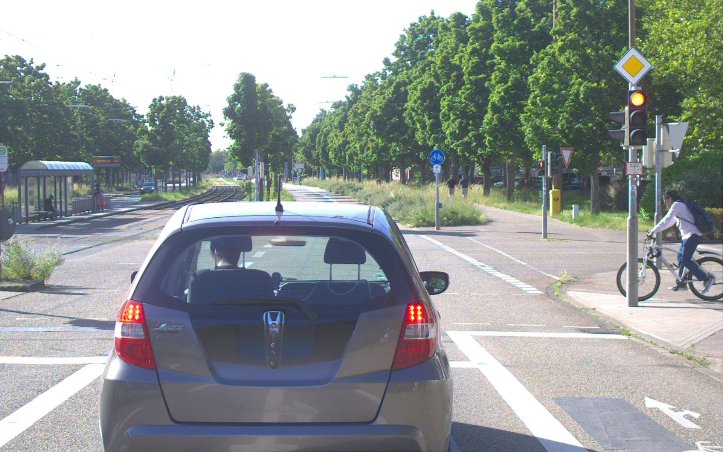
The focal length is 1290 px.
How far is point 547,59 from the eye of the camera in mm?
57106

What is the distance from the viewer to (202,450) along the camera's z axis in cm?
569

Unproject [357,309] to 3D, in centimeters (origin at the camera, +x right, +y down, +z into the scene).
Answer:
(-1, 45, 672)

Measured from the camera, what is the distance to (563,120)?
55219mm

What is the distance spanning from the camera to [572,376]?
1171 centimetres

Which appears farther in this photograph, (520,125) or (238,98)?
(520,125)

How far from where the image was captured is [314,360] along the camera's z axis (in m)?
5.76

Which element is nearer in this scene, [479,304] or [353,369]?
[353,369]

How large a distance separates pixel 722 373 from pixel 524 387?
90.0 inches

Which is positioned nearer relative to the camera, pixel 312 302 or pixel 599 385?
pixel 312 302

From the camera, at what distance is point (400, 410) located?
19.0ft

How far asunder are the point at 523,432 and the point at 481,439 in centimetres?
39

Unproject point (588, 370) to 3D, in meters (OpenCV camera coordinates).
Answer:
(2.16, 1.39, 12.14)

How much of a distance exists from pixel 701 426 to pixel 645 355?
4380mm

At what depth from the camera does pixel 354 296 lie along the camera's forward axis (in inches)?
281

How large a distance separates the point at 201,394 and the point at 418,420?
3.19ft

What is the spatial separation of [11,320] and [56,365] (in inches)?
187

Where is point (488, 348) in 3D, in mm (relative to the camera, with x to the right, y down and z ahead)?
(1388, 1353, 13846)

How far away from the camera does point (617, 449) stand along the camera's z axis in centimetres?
814

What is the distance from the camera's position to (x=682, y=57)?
60687 millimetres

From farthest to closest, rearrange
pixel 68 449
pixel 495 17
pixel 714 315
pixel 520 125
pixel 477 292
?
pixel 495 17, pixel 520 125, pixel 477 292, pixel 714 315, pixel 68 449

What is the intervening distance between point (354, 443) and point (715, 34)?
51.3 metres

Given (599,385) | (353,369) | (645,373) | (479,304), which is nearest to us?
(353,369)
